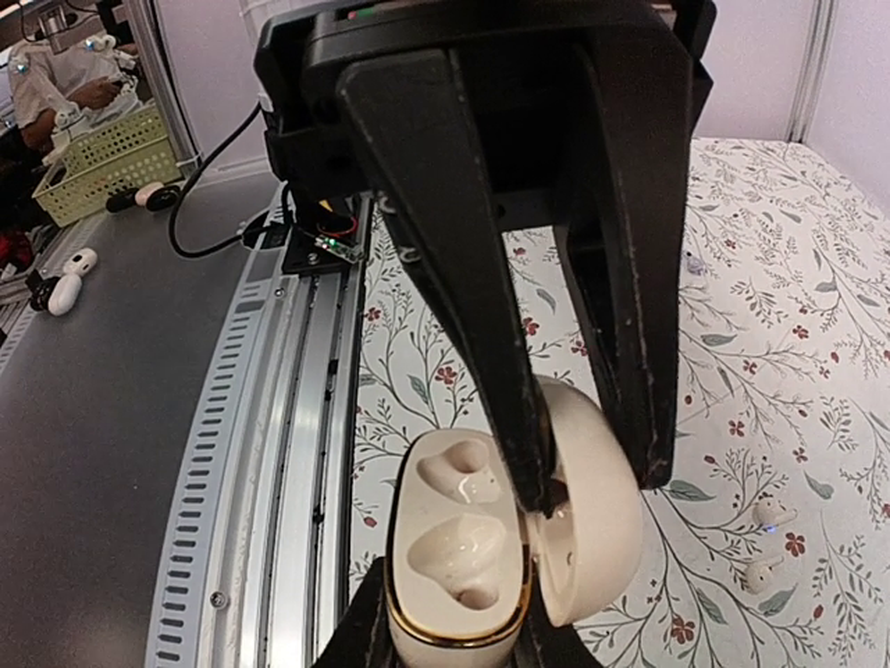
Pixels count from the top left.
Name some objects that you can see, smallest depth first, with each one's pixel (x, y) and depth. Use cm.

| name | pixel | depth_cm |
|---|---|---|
| small white plastic piece | [463, 473] | 9.1 |
| small white plastic piece | [758, 575] | 21.3 |
| small white plastic piece | [769, 514] | 23.8 |
| small white plastic piece | [64, 295] | 44.6 |
| small white plastic piece | [84, 260] | 49.4 |
| yellow plastic basket | [135, 150] | 59.7 |

